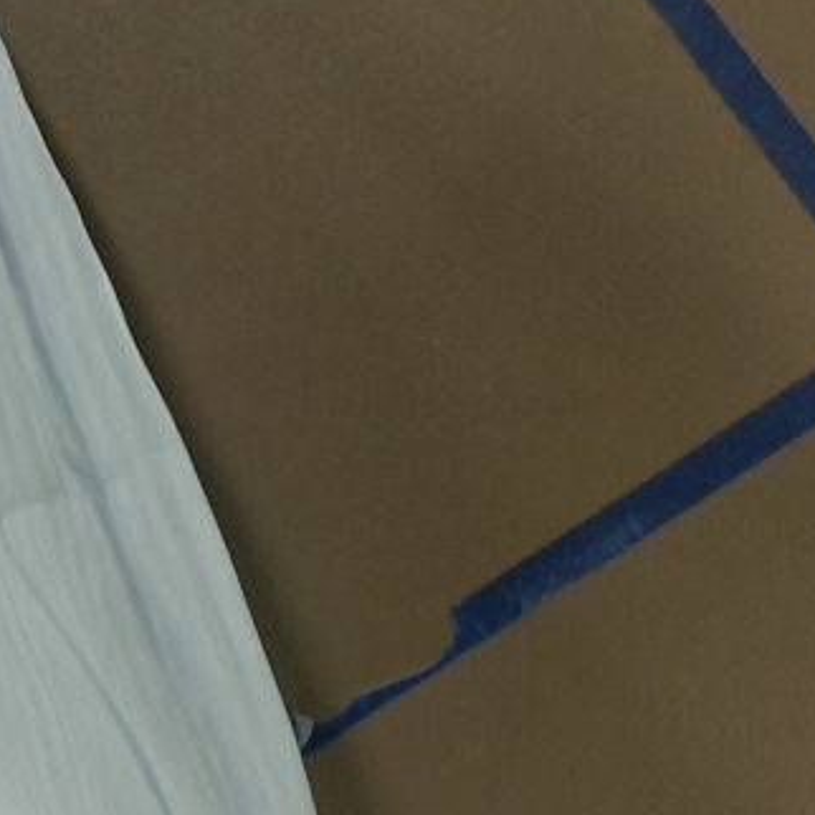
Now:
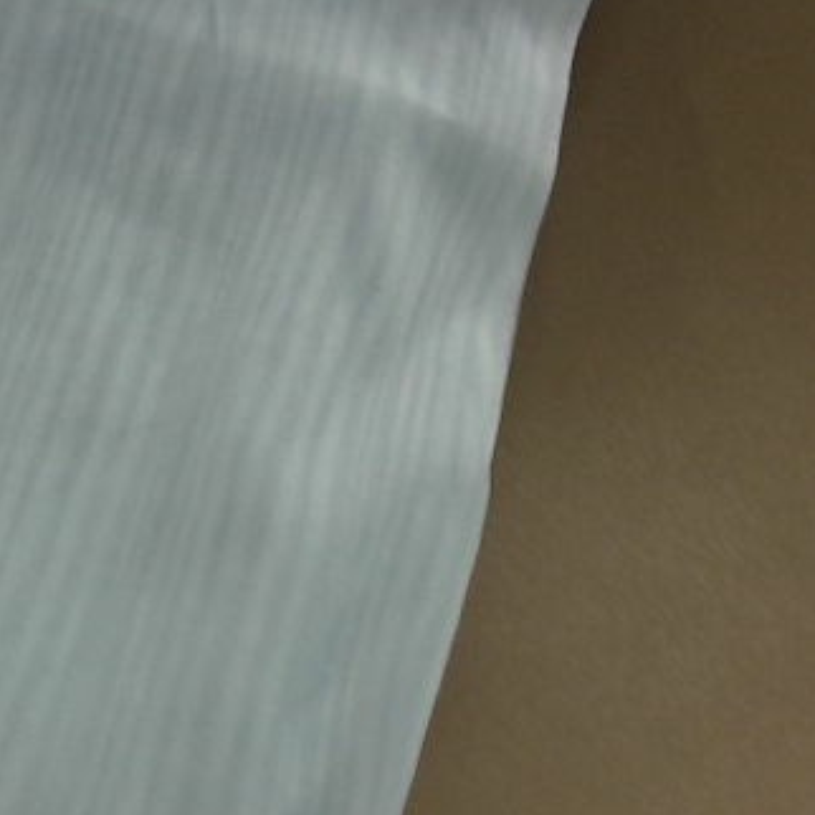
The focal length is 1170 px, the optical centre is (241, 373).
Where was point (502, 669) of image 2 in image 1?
out of view
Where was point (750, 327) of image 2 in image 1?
out of view
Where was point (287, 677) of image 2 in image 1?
out of view
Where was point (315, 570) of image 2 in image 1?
out of view
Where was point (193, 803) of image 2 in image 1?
out of view
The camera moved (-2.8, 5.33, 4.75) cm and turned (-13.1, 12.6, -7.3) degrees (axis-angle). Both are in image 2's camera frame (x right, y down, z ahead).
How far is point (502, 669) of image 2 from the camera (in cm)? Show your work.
Same point in image 1: out of view, so can't triangulate
Estimated depth ≈ 23.6 cm
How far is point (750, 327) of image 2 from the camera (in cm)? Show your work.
Same point in image 1: out of view, so can't triangulate
Estimated depth ≈ 23.1 cm
